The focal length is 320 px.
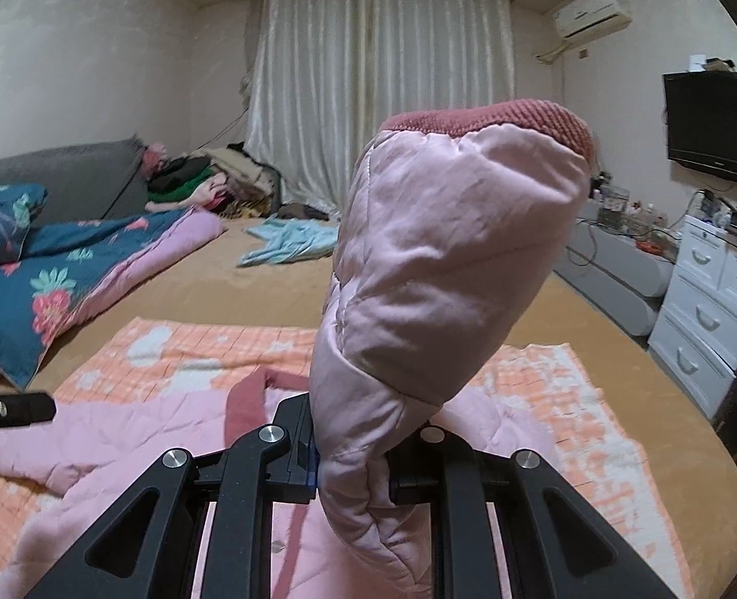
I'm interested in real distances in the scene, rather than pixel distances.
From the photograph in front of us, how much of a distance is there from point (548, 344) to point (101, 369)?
0.92 meters

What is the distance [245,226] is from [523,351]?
4.513 feet

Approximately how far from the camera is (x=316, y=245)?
3.418 feet

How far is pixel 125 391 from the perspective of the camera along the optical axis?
41.3 cm

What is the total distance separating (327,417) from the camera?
0.250 ft

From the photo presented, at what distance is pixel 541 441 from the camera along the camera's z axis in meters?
0.35

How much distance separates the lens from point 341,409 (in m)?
0.07

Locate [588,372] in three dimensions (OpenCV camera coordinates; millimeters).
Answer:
(425, 141, 489)

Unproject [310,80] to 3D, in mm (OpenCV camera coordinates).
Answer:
(-452, -1785, 2094)

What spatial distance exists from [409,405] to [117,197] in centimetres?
204.8

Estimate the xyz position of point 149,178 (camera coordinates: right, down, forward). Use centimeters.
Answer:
(-145.7, -81.1, 162.9)

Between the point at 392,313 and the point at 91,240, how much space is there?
1.20 m

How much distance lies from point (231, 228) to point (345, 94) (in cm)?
154.7

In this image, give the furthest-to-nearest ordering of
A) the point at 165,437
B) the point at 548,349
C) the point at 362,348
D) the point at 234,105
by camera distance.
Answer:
the point at 234,105
the point at 548,349
the point at 165,437
the point at 362,348

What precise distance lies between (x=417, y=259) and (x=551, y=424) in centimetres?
45.5

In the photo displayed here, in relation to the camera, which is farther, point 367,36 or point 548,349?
point 367,36

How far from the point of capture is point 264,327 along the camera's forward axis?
64.1cm

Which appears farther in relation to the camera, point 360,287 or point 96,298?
point 96,298

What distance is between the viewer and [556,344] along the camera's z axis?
0.59m

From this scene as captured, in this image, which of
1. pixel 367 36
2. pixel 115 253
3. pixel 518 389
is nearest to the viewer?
pixel 518 389

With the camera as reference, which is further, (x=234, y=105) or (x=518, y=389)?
(x=234, y=105)

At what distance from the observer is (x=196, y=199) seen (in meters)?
1.63

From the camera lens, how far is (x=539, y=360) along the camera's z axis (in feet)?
1.74
